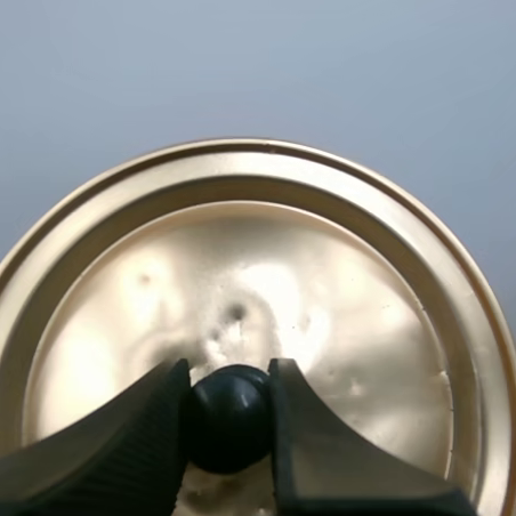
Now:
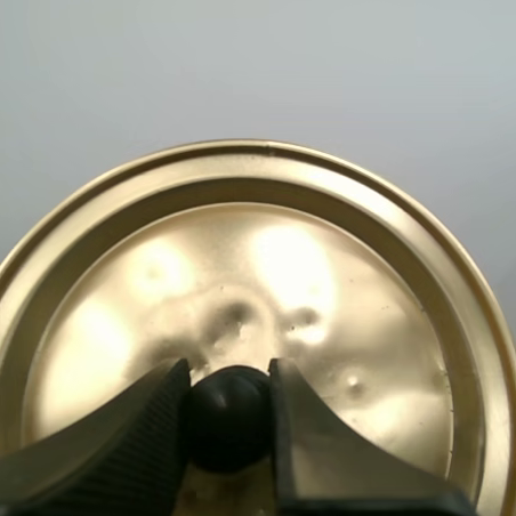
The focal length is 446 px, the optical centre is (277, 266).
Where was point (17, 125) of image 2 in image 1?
out of view
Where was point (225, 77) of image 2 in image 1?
out of view
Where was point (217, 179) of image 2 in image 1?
moved
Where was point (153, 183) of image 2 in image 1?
moved
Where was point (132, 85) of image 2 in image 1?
out of view
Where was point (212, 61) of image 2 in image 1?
out of view
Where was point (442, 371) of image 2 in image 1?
moved
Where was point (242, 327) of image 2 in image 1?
moved
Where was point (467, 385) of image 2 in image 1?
moved
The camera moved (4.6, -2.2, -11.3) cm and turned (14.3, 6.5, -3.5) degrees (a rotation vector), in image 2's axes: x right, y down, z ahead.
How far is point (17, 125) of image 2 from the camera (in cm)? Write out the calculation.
Same point in image 1: out of view, so can't triangulate
Estimated depth ≈ 38.7 cm
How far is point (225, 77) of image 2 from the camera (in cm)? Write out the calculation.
Same point in image 1: out of view, so can't triangulate
Estimated depth ≈ 41.7 cm
